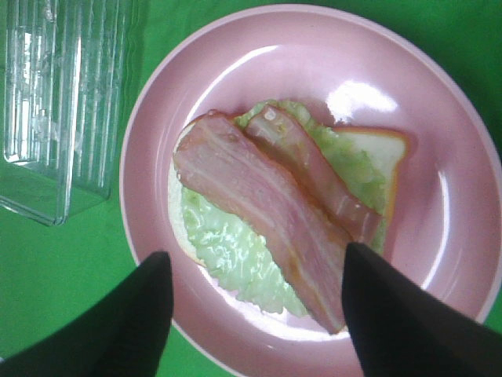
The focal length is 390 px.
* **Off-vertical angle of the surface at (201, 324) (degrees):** 30
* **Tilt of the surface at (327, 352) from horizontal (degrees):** 35
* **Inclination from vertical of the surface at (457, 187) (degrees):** 50
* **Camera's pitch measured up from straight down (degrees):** 27
